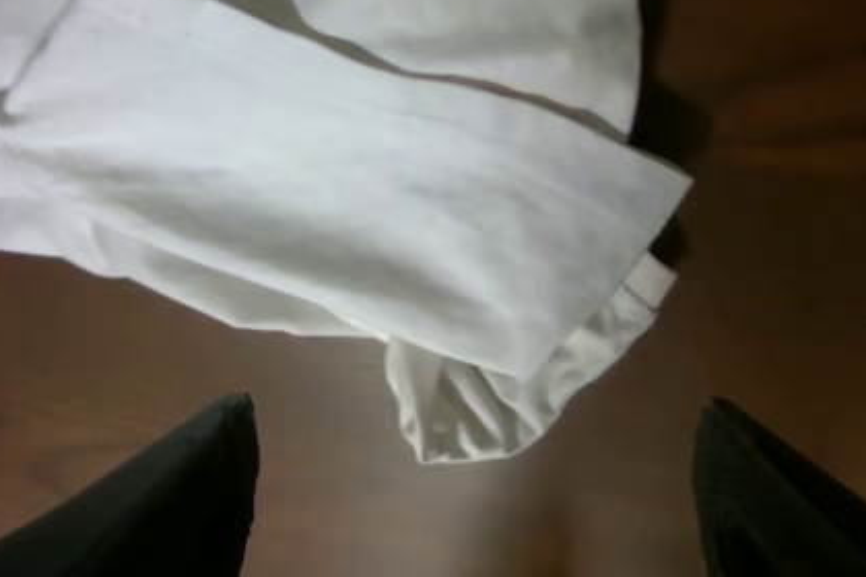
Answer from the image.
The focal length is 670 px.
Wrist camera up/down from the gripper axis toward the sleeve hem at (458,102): Up
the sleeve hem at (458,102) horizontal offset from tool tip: 0.6 centimeters left
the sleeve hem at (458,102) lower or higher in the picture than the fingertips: Higher
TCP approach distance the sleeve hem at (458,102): 12.1 centimeters
